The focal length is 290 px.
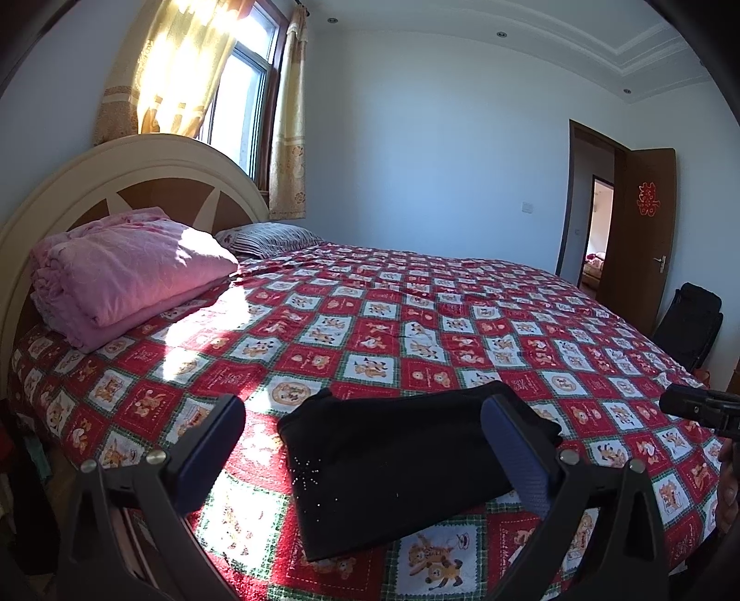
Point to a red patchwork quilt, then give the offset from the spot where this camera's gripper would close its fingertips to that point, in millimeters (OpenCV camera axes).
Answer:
(416,323), offset (121, -17, 483)

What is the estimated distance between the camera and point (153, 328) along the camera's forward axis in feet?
1.555

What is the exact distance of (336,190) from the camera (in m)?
2.267

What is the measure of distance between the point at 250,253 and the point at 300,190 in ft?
2.979

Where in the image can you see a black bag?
[689,323]

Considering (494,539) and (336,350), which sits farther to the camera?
(336,350)

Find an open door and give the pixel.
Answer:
[643, 230]

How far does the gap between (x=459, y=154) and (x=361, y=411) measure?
7.930 feet

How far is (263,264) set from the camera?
100.9 cm

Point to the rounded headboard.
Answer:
[115,170]

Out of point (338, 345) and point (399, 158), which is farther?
point (399, 158)

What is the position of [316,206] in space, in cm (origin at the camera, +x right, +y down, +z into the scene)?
(-39.6, -95.4, 233.9)

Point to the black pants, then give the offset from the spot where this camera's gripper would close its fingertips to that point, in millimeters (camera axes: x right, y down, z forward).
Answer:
[397,457], offset (36, 106, 126)

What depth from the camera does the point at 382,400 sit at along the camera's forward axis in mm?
294

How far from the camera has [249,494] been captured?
22.1 centimetres

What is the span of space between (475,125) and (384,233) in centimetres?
129.6

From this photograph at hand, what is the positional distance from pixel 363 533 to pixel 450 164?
2489 mm

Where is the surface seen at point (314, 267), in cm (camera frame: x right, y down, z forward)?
(-17.1, -17.5, 102.4)

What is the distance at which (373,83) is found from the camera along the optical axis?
1852 mm

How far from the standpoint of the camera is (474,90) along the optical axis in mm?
1748

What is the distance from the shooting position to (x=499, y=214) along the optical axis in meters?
2.149

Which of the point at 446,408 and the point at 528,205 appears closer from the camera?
the point at 446,408

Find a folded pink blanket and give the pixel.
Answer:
(115, 273)
